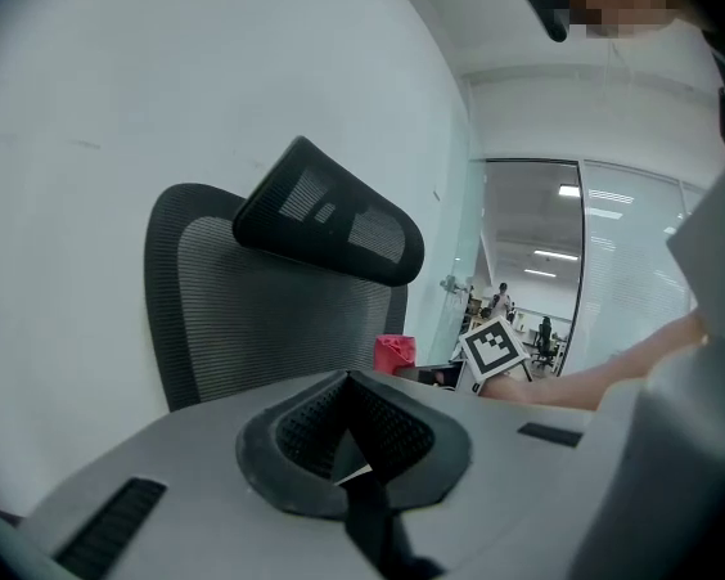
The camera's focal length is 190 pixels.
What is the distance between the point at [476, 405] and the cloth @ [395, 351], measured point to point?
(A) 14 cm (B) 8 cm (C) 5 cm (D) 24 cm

D

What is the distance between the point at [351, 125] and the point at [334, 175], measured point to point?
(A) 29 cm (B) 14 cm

A

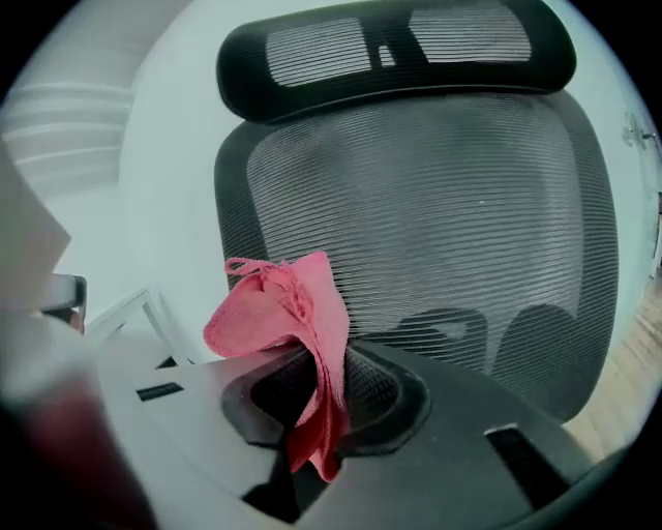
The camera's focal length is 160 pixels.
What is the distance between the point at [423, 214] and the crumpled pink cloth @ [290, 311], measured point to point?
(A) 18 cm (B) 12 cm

B

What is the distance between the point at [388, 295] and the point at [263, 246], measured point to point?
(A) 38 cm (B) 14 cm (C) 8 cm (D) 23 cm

B

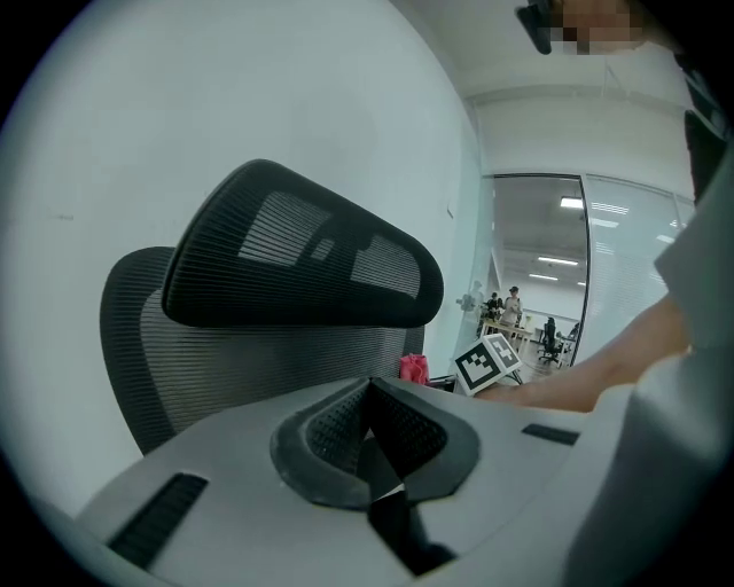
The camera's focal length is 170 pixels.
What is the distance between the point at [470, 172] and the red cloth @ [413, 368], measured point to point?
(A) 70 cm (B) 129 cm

B

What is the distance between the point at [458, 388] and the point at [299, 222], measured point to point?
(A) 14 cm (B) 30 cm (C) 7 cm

B

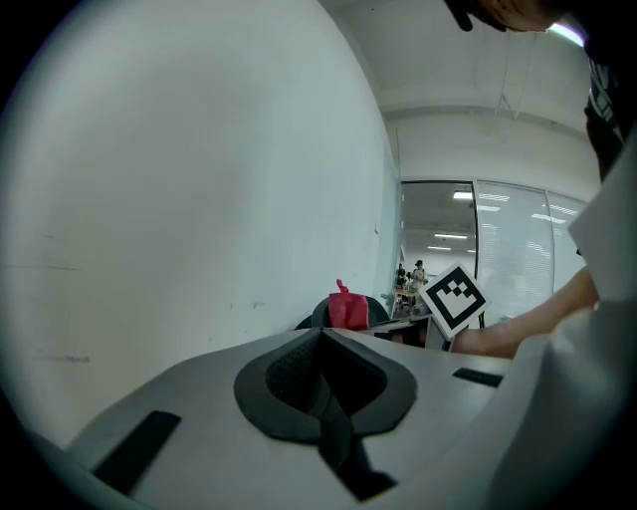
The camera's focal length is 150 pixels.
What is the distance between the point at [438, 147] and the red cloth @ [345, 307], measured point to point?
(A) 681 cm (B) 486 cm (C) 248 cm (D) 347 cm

C

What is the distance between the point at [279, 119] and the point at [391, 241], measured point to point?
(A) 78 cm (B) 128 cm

B

